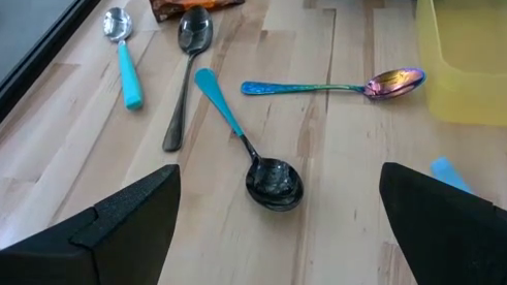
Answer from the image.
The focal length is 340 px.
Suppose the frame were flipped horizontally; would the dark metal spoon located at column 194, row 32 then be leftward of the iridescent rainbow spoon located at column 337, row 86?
no

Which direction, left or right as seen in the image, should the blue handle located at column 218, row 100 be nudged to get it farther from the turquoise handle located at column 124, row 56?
right

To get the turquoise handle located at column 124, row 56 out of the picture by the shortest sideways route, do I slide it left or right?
left

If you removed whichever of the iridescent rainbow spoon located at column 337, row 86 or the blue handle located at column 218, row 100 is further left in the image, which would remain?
the iridescent rainbow spoon

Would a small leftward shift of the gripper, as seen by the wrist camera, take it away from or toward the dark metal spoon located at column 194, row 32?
toward

